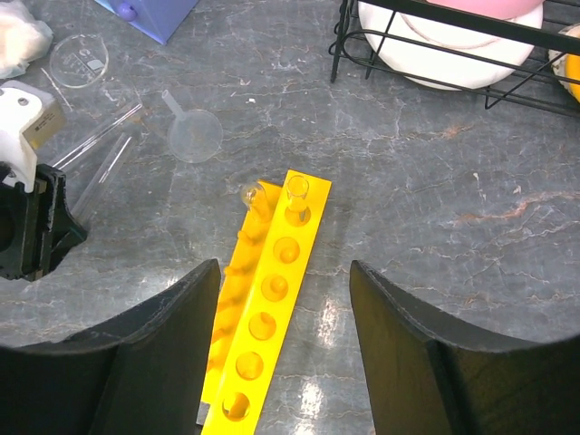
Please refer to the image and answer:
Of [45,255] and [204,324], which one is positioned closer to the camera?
[204,324]

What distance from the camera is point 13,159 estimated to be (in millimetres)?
251

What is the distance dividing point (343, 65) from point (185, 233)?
0.265 metres

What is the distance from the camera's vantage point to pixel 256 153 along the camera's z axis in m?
0.399

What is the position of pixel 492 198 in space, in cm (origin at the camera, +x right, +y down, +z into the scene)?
(22.6, -2.1, 38.8)

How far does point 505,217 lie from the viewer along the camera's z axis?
1.264 ft

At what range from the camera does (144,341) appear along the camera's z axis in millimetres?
72

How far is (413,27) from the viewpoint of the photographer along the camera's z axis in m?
0.364

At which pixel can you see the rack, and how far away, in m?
(272, 300), 0.286 m

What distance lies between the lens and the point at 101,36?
42.5cm

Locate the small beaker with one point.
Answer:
[78, 61]

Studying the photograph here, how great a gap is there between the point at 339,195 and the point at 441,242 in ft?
0.398

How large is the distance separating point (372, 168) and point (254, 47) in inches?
7.90

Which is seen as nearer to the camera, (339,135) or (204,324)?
(204,324)

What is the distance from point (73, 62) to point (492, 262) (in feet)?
1.747

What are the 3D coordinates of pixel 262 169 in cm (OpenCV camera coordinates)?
(-2.9, -5.4, 39.6)

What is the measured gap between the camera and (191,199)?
1.285ft

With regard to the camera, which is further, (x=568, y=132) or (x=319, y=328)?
(x=568, y=132)

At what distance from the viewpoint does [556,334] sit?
14.37 inches
